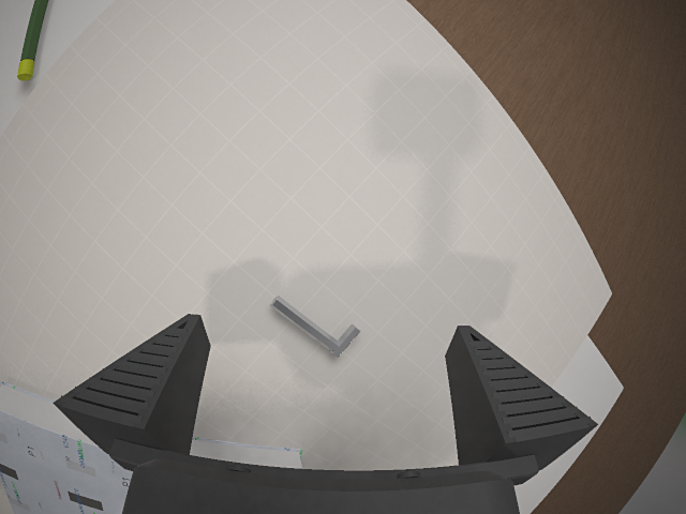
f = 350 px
**Question:** checking depth order, the surface at <624, 254> or the hex key seen at <314, 329> nearer the camera?
**Answer:** the hex key seen at <314, 329>

**Question:** Does the surface at <472, 318> lie farther from the camera than the surface at <221, 16>? (yes/no)
**Answer:** yes

**Question:** What's the distance from my viewpoint to the pencil seen at <31, 41>?
**Answer:** 0.099 m

**Question:** Guess how far the surface at <36, 310> is from the lens.
**Answer:** 0.126 m

**Question:** Quick one: depth of the surface at <438, 253>?
**Answer:** 0.172 m

**Question:** How far is the surface at <221, 16> located from the pencil seen at <31, 41>?
**Answer:** 0.102 m

**Question:** Q: distance between the surface at <438, 253> and the hex key seen at <314, 329>?
**Answer:** 0.072 m

**Question:** Need depth of the surface at <435, 108> from the camera.
**Answer:** 0.161 m

